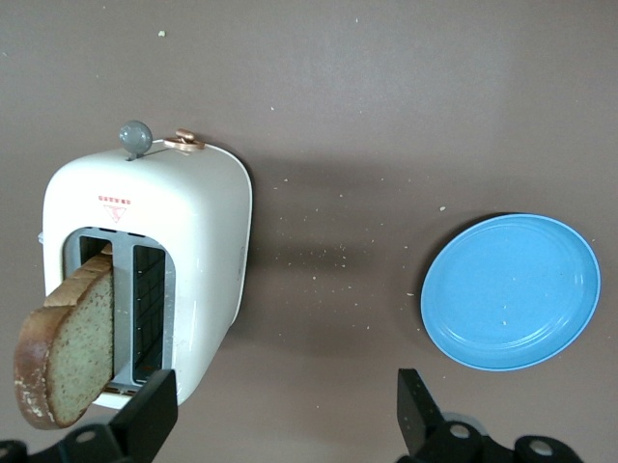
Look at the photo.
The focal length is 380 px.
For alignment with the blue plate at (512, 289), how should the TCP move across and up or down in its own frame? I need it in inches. 9.7 to the right, 1.0 down
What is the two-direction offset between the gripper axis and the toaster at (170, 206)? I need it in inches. 3.6 to the left, 2.9 up
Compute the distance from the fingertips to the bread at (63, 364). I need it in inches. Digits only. 6.9
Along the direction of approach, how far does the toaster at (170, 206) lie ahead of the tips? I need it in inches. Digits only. 4.3
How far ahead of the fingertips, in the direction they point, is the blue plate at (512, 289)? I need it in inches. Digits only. 10.8
